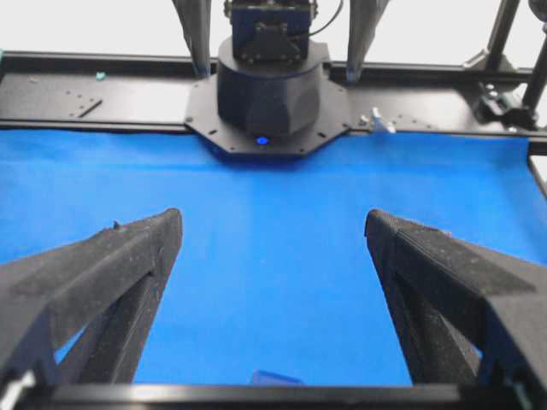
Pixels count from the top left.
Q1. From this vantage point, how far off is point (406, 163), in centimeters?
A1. Approx. 62.9 centimeters

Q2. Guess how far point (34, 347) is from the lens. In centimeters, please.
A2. Approx. 9.1 centimeters

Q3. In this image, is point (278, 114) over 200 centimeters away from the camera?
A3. No

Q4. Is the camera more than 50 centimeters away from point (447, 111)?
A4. Yes

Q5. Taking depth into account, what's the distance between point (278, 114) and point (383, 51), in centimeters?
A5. Approx. 31.1 centimeters

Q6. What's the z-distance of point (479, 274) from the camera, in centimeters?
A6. Approx. 10.1 centimeters

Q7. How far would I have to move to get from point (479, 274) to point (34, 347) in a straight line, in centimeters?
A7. Approx. 8.0 centimeters

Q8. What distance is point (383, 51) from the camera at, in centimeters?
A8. Approx. 83.7 centimeters

